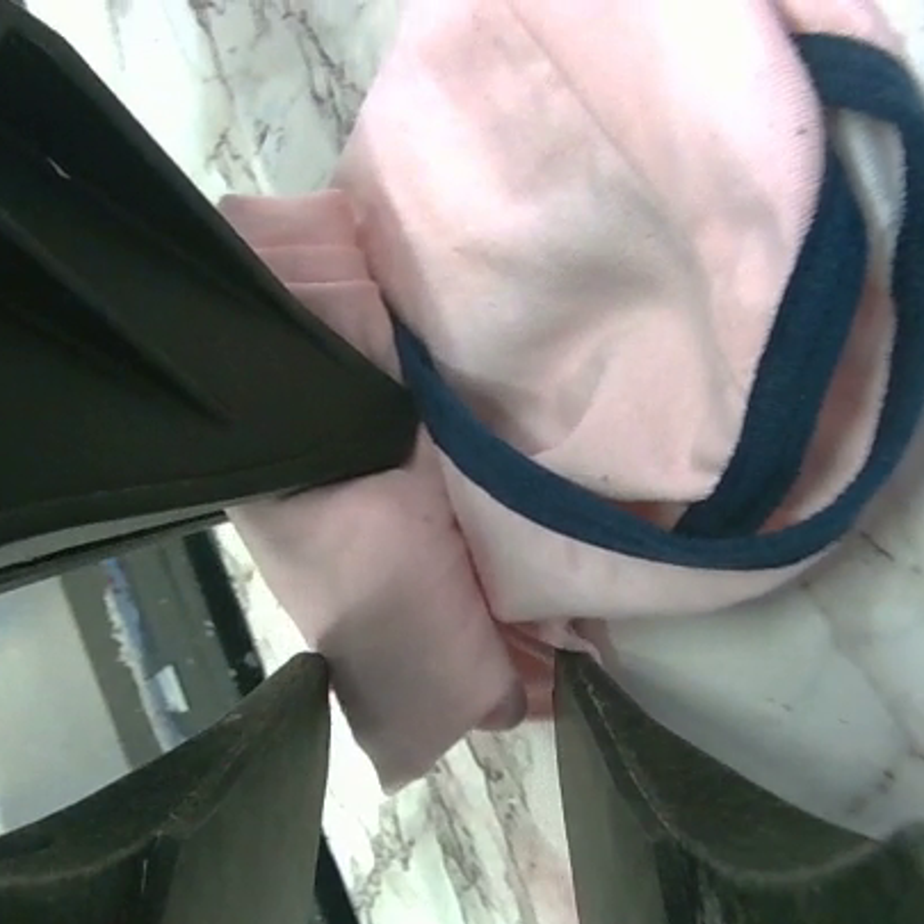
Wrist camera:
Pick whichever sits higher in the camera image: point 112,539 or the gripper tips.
point 112,539
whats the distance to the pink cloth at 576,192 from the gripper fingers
7.7 centimeters
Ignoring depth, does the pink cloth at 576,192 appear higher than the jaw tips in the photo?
yes
